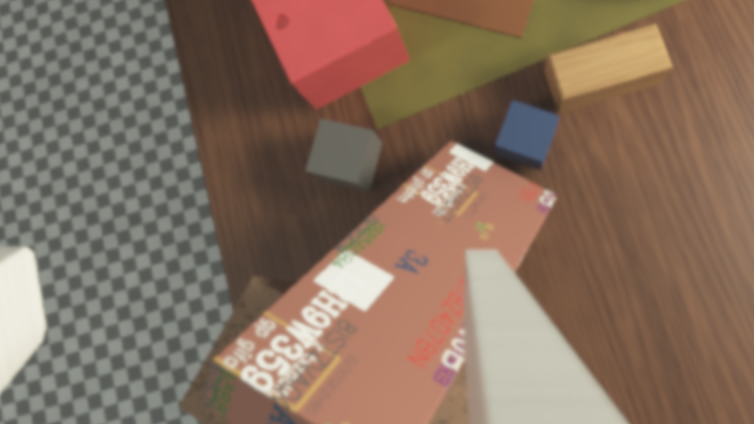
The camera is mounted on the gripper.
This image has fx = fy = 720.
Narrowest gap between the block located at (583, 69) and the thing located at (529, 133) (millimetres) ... 9
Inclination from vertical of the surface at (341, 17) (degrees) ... 90
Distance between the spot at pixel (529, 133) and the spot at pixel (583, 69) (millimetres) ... 49
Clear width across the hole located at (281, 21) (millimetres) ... 10
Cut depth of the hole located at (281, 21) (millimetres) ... 3
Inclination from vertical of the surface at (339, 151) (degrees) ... 90
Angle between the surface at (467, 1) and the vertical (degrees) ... 90
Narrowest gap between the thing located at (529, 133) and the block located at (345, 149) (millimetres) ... 73
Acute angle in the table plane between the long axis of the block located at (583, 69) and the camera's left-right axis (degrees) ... 14
